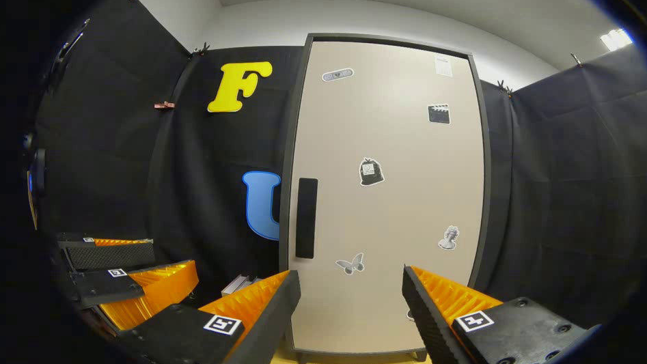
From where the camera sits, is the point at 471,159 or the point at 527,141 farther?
the point at 527,141

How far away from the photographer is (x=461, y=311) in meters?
0.070

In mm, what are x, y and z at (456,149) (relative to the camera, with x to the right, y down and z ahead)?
(222, -60, 315)

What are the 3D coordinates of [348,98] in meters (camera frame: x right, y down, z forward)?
(0.041, -0.162, 0.348)

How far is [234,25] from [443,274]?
61.24 inches

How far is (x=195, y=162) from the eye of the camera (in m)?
0.788

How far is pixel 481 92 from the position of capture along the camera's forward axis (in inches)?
12.13

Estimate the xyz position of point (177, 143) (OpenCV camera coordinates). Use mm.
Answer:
(-645, -180, 789)

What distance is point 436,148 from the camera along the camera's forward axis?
32.1 cm

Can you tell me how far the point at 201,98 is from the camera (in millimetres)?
820

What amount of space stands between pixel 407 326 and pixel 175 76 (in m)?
1.354

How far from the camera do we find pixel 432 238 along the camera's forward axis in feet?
1.024

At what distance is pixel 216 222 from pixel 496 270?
1.330 meters

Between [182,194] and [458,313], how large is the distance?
0.962 m

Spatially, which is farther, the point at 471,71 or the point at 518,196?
the point at 518,196

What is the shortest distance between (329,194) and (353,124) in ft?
0.439

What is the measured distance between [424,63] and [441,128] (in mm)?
160

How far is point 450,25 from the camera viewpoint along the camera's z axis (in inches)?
37.68

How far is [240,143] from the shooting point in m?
0.818

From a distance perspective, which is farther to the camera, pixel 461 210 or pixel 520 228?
pixel 520 228

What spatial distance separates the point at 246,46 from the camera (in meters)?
0.868
